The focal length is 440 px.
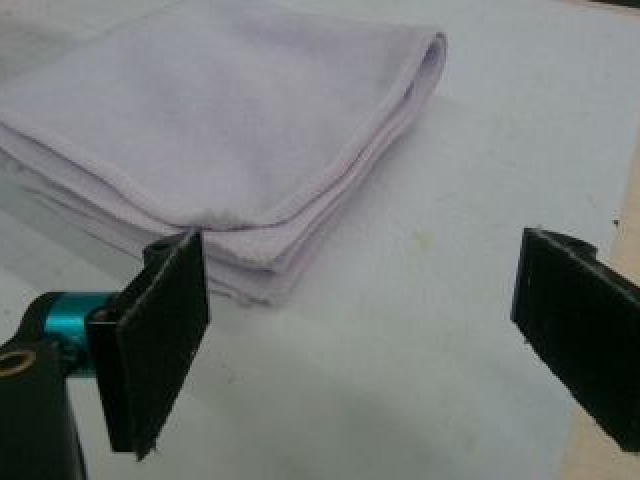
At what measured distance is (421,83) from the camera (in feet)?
0.743

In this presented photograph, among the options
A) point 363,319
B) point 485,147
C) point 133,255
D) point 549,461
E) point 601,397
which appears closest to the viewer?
point 601,397

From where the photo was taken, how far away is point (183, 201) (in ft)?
0.523

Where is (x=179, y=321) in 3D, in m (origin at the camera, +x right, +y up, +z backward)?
(-0.028, -0.016, -0.087)

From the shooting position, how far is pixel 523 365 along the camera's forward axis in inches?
5.99

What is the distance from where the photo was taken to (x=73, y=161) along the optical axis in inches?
6.63

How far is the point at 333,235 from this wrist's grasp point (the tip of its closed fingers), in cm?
8.2

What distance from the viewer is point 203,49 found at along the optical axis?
0.755ft

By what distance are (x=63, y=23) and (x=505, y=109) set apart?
14.08 inches

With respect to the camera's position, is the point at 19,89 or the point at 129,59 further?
the point at 129,59

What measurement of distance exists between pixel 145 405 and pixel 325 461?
0.260ft

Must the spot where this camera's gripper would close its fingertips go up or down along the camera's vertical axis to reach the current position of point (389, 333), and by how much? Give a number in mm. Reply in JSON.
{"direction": "down", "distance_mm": 28}

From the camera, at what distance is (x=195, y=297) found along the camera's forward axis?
95mm

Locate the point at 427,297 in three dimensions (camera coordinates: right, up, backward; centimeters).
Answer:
(4.2, -2.2, -17.2)

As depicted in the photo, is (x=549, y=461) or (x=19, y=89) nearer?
(x=549, y=461)

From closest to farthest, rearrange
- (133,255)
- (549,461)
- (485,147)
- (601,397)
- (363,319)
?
(601,397)
(549,461)
(363,319)
(133,255)
(485,147)

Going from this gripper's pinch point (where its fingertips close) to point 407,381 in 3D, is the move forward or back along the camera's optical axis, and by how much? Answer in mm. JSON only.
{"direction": "forward", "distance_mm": 37}

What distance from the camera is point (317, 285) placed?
6.96 inches

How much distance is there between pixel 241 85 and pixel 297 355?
0.134 meters

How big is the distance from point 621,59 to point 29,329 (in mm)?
366

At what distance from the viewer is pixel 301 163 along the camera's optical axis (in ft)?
0.582

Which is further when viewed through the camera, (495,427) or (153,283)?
(495,427)

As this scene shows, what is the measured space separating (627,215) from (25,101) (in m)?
0.277

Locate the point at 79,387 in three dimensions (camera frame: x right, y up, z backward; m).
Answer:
(-0.081, -0.049, -0.145)

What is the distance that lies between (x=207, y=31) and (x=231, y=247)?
159 mm

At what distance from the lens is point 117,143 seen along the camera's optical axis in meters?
0.177

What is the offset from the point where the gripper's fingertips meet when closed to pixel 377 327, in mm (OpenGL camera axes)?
(14, -26, -51)
